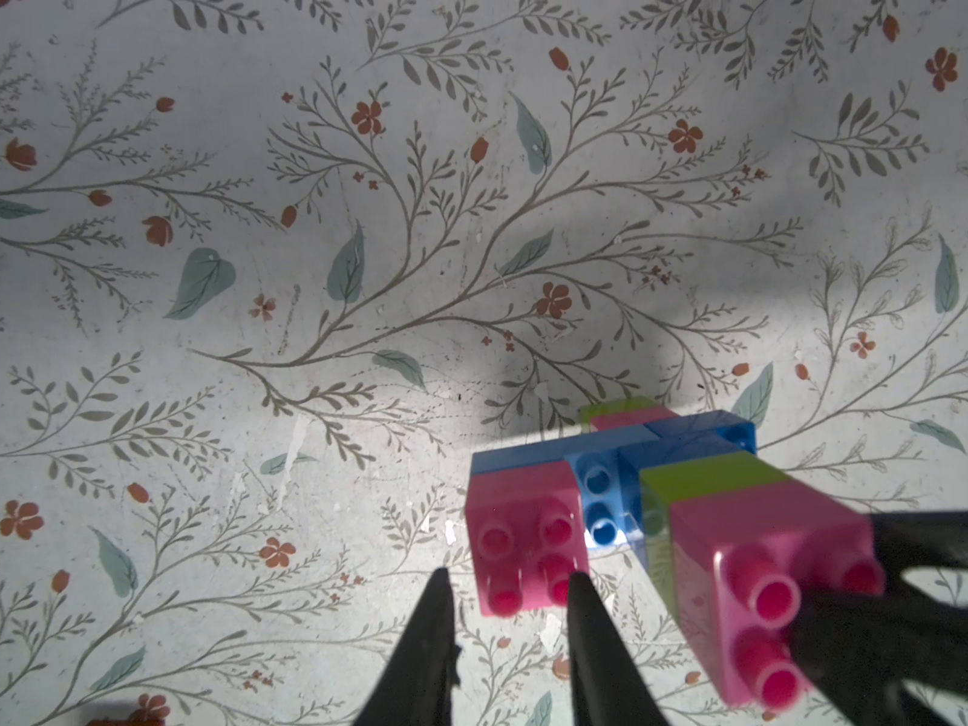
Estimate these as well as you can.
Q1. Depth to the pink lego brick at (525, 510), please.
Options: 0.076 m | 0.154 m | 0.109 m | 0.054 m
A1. 0.109 m

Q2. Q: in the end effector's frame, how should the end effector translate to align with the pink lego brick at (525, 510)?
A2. Right 0.000 m / up 0.006 m.

